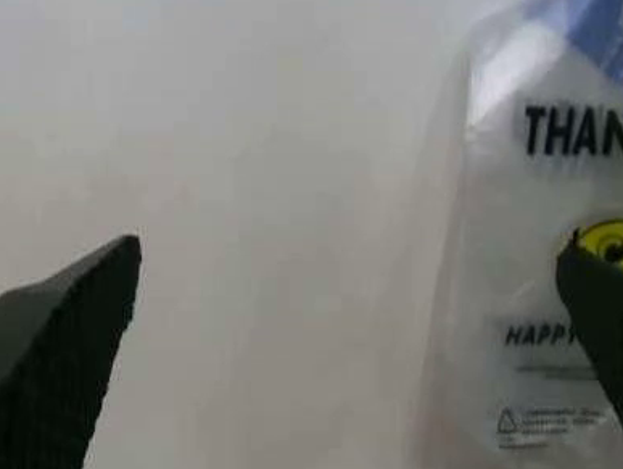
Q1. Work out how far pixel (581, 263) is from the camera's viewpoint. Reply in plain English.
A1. Its depth is about 0.112 meters.

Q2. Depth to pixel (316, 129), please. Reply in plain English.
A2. 0.472 meters or so.

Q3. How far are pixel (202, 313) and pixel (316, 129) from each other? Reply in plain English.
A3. Close to 0.174 meters.

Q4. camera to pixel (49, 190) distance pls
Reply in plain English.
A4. I'd estimate 0.479 meters.

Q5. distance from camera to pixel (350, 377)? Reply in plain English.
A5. 0.530 meters or so.

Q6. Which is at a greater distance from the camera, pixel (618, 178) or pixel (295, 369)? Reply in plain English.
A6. Pixel (295, 369) is deeper.

